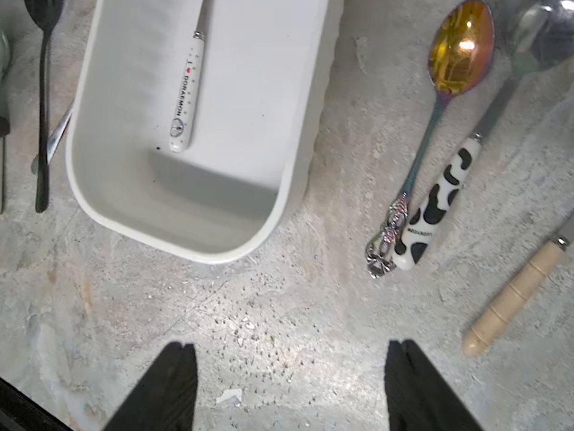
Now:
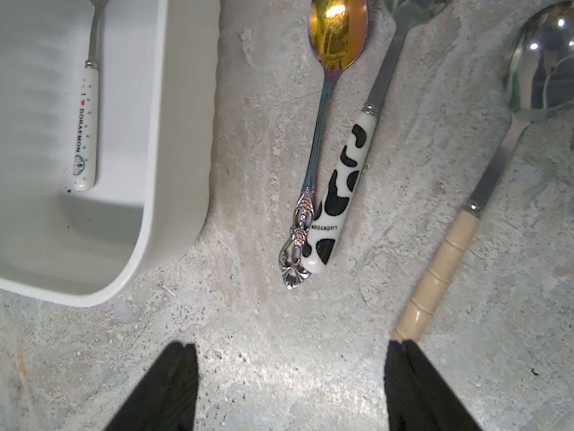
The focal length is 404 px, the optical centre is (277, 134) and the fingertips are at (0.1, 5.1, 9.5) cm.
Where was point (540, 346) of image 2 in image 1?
out of view
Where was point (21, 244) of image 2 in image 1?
[118, 189]
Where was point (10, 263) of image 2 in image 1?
[112, 205]
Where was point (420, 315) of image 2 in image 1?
[498, 322]
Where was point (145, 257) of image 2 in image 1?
[271, 232]
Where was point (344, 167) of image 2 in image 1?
[446, 184]
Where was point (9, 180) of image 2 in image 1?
[110, 128]
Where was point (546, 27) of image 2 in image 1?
out of view
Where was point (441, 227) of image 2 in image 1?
[524, 251]
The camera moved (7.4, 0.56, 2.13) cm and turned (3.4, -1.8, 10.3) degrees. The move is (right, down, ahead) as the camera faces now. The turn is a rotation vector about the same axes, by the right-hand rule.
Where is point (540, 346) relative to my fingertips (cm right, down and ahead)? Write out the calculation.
Same point in image 1: out of view, so can't triangulate
Depth: about 17.3 cm
Right of the camera: about 11.3 cm
Down from the camera: about 8.5 cm
Offset = (right, down, depth) - fingertips = (11.3, 8.5, 17.3) - (0.1, 5.1, 9.5) = (11.2, 3.4, 7.8) cm
Between the fingers? no
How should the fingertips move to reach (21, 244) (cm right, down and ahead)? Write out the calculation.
Same point in image 1: (118, 189)
Lens distortion: small
With the camera's turn undone = (118, 189) rotated by (-3.4, 1.8, -10.3) degrees = (145, 239)
Disparity in x = 145 - 21 = 124 px
Pixels from centre = 145 - 277 = -132 px
Depth = (focal length * move right - pixels from centre * move ahead) / disparity = (404 * 7.4 - (-132) * 2.13) / 124 = (2989.6 - (-281.16)) / 124 = 3270.76 / 124 = 26.4 cm
Right of the camera: about -16.8 cm
Down from the camera: about 6.7 cm
Offset = (right, down, depth) - fingertips = (-16.8, 6.7, 26.4) - (0.1, 5.1, 9.5) = (-16.9, 1.6, 16.9) cm
Between the fingers? no
